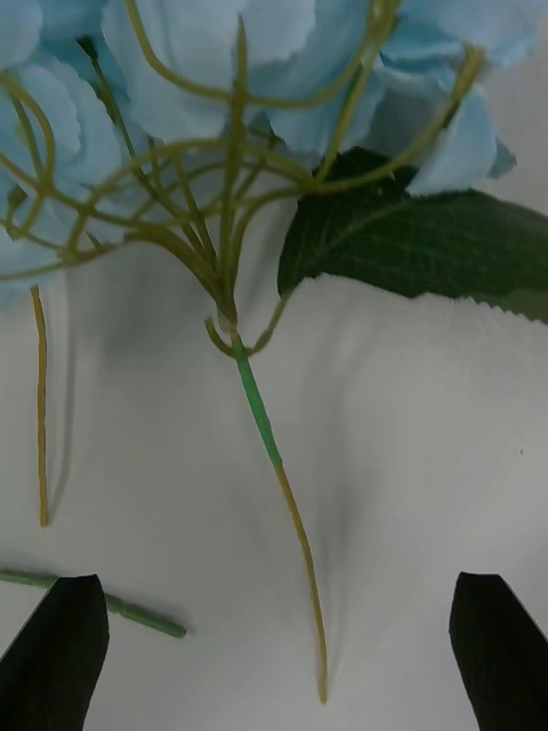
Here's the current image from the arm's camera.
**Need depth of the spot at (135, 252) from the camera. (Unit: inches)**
6.4 inches from the camera.

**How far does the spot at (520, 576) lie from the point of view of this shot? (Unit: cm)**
The camera is 15.6 centimeters from the spot at (520, 576).

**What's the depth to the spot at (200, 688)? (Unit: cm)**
Depth: 20.8 centimeters.

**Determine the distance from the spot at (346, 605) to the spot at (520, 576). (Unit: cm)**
Around 6.5 centimeters, point to point.

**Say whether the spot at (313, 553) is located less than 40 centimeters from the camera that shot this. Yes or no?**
yes

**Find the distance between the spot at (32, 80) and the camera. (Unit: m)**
The spot at (32, 80) sits about 0.101 meters away.

